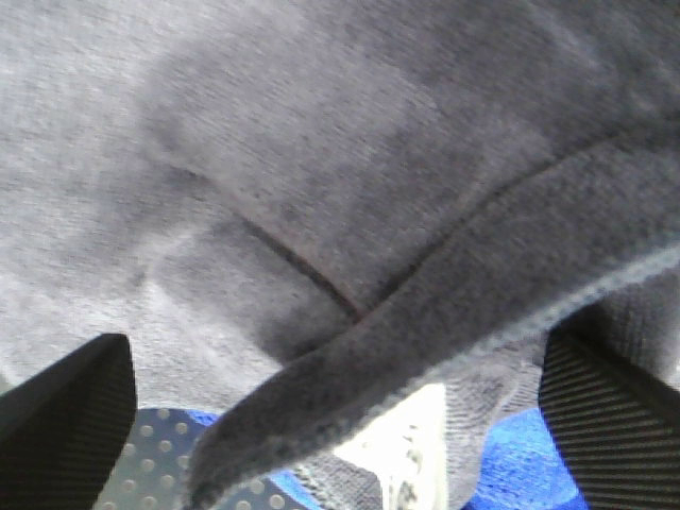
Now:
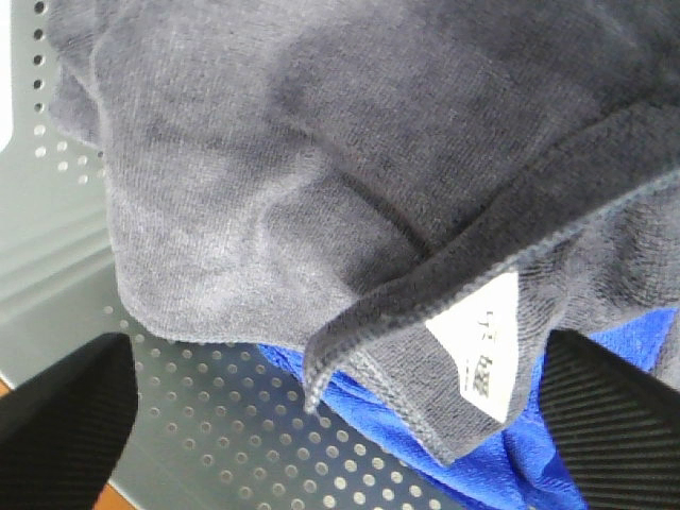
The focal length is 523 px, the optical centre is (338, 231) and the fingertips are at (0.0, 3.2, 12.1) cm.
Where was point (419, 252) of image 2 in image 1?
[344, 310]
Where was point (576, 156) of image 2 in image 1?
[521, 216]
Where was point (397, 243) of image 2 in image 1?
[317, 301]
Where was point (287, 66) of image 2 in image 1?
[159, 90]
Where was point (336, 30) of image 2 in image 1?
[217, 44]
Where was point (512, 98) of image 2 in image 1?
[440, 133]
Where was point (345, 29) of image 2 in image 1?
[229, 43]
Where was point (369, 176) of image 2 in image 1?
[271, 228]
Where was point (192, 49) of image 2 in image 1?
[25, 73]
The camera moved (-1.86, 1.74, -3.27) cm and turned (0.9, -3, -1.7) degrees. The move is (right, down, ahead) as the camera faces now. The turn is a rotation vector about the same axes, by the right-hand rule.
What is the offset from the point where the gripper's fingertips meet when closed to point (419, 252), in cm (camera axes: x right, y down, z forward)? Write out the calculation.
Same point in image 1: (344, 310)
Lens distortion: small
With the camera's turn undone = (344, 310) rotated by (-0.9, 3, 1.7) degrees = (369, 319)
Parallax in y = 319 - 252 = 67 px
Pixels from centre = 319 - 231 = 88 px
Depth = (focal length · move down - pixels from centre · move ahead) / parallax = (523 · 1.74 - 88 · (-3.27)) / 67 = (910.02 - (-287.76)) / 67 = 1197.78 / 67 = 17.9 cm
Right of the camera = (x - centre x) · depth / focal length = (419 - 338) · 17.9 / 523 = 2.8 cm
Down from the camera = (y - centre y) · depth / focal length = (252 - 231) · 17.9 / 523 = 0.7 cm
Offset = (right, down, depth) - fingertips = (2.8, 0.7, 17.9) - (0.0, 3.2, 12.1) = (2.8, -2.5, 5.8) cm
Would the fingertips close on that exact spot? no
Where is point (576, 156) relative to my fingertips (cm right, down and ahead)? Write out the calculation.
Same point in image 1: (521, 216)
Lens distortion: small
With the camera's turn undone = (521, 216) rotated by (-0.9, 3, 1.7) degrees = (553, 230)
Parallax in y = 230 - 156 = 74 px
Pixels from centre = 230 - 231 = -1 px
Depth = (focal length · move down - pixels from centre · move ahead) / parallax = (523 · 1.74 - (-1) · (-3.27)) / 74 = (910.02 - 3.27) / 74 = 906.75 / 74 = 12.3 cm
Right of the camera = (x - centre x) · depth / focal length = (576 - 338) · 12.3 / 523 = 5.6 cm
Down from the camera = (y - centre y) · depth / focal length = (156 - 231) · 12.3 / 523 = -1.8 cm
Offset = (right, down, depth) - fingertips = (5.6, -1.8, 12.3) - (0.0, 3.2, 12.1) = (5.6, -5.0, 0.2) cm
Would the fingertips close on that exact spot? no
